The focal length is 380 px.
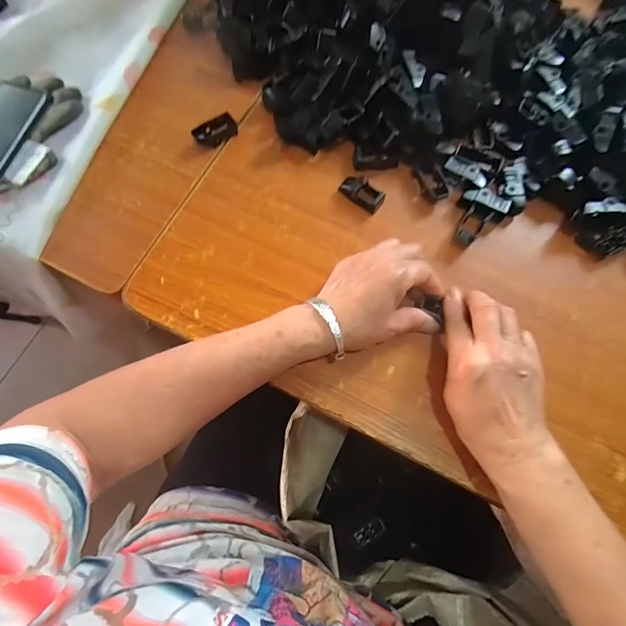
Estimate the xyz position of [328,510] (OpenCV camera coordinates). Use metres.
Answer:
(0.023, 0.289, 0.564)

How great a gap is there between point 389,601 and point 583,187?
1.600 ft

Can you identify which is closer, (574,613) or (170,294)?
(574,613)

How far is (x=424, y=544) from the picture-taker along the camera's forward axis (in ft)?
1.802

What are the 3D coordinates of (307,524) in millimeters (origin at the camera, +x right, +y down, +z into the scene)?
(-6, 229, 416)

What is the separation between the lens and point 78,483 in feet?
0.856

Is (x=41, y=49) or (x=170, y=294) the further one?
(x=41, y=49)

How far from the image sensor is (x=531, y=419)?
30.0 cm

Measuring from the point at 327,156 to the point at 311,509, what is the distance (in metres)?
0.427

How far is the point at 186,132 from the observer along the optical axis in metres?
0.453

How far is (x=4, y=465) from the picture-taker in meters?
0.225

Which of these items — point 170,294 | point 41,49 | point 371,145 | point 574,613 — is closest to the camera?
point 574,613

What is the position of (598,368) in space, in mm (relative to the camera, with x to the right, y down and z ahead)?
(272, 53, 366)

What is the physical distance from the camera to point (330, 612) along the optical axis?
0.306 meters

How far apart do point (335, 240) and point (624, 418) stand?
31.8 centimetres

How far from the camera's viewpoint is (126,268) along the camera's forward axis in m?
0.398

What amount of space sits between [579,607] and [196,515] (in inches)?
13.17

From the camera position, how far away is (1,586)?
179 mm

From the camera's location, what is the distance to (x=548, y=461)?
0.284 meters

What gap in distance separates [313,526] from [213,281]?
0.934 feet

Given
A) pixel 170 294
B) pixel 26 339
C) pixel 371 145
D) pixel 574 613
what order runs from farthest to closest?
pixel 26 339 → pixel 371 145 → pixel 170 294 → pixel 574 613

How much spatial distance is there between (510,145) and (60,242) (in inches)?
19.73

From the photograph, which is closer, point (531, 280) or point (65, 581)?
point (65, 581)
